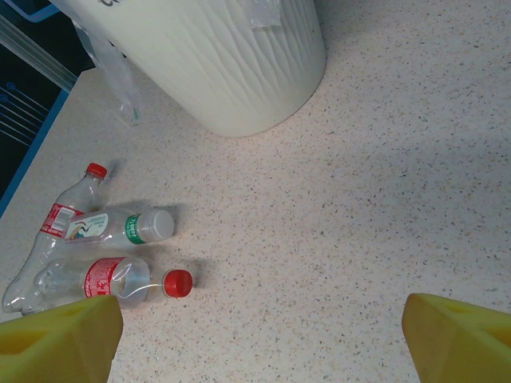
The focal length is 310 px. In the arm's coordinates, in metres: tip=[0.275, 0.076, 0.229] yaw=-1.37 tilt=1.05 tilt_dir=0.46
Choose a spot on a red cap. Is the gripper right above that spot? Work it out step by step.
Red cap: pixel (178, 282)
Where the gripper would land: (370, 353)
Offset right in the picture ≈ -0.180 m
Offset up in the picture ≈ 0.073 m
Picture right, in the arm's axes = (cos(yaw), sin(yaw)) = (cos(-1.37), sin(-1.37)) = (0.199, -0.980)
Picture up, in the arm's axes = (-sin(yaw), cos(yaw)) = (0.980, 0.199)
Move = offset right × picture right + offset up × picture up = -0.180 × (0.199, -0.980) + 0.073 × (0.980, 0.199) = (0.036, 0.191) m
Goal = tip + move = (0.275, 0.076) + (0.036, 0.191) = (0.311, 0.267) m
Distance to move = √(0.036² + 0.191²) = 0.194 m
Lined up (within 0.02 m)? 0.194 ≥ 0.02, so no
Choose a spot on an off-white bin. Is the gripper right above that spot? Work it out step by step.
Off-white bin: pixel (240, 77)
Where the gripper would land: (370, 353)
Offset right in the picture ≈ -0.070 m
Offset up in the picture ≈ 0.265 m
Picture right, in the arm's axes = (cos(yaw), sin(yaw)) = (cos(-1.37), sin(-1.37)) = (0.199, -0.980)
Picture up, in the arm's axes = (-sin(yaw), cos(yaw)) = (0.980, 0.199)
Move = offset right × picture right + offset up × picture up = -0.070 × (0.199, -0.980) + 0.265 × (0.980, 0.199) = (0.246, 0.121) m
Goal = tip + move = (0.275, 0.076) + (0.246, 0.121) = (0.521, 0.197) m
Distance to move = √(0.246² + 0.121²) = 0.274 m
Lined up (within 0.02 m)? 0.274 ≥ 0.02, so no
